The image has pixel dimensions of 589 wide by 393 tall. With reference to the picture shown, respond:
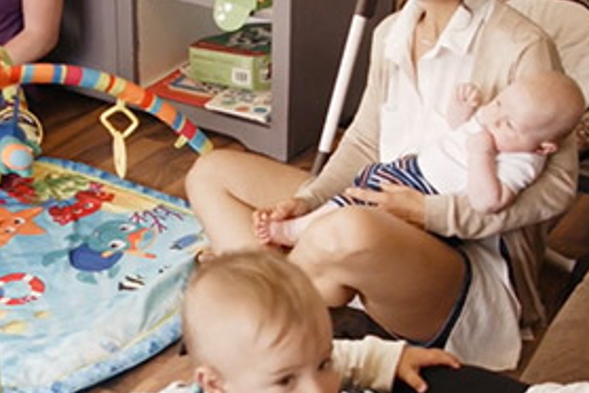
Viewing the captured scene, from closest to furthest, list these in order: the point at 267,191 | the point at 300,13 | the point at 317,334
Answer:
1. the point at 317,334
2. the point at 267,191
3. the point at 300,13

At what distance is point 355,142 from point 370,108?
0.25 ft

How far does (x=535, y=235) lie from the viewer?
2308mm

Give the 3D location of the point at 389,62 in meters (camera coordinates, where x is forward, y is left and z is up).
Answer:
(2.29, -0.19, 0.26)

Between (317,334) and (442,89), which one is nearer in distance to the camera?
(317,334)

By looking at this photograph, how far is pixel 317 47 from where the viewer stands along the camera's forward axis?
306 centimetres

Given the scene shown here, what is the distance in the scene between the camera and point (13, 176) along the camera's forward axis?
2.98 m

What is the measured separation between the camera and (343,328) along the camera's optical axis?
7.86ft

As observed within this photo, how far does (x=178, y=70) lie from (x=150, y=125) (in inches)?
7.7

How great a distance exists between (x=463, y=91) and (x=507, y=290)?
15.1 inches

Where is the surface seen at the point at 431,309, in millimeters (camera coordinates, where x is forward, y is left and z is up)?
(2165, -253, -207)

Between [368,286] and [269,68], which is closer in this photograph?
[368,286]

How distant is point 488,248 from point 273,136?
1.01 metres

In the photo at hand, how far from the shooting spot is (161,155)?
123 inches

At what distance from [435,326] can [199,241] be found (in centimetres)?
71

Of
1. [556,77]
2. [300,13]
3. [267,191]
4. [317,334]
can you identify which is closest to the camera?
[317,334]

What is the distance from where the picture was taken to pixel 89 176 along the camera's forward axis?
298 cm

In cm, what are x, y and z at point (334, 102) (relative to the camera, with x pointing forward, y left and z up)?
(270, -9, 22)

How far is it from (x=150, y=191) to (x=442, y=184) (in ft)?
3.21

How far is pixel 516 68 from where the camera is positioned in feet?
6.99

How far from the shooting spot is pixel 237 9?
119 inches

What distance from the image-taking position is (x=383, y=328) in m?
2.27

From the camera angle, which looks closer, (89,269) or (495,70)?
(495,70)
